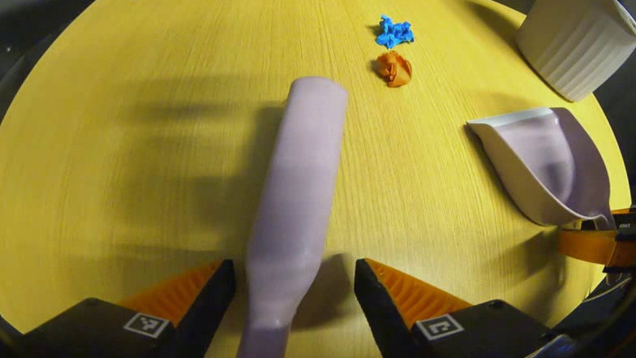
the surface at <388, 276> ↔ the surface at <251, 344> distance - 8.0cm.
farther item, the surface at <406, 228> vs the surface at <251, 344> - The surface at <406, 228>.
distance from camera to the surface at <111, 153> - 17.4cm.
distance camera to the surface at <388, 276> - 12.6cm.
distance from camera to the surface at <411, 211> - 19.6cm.
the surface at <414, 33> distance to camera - 27.3cm.
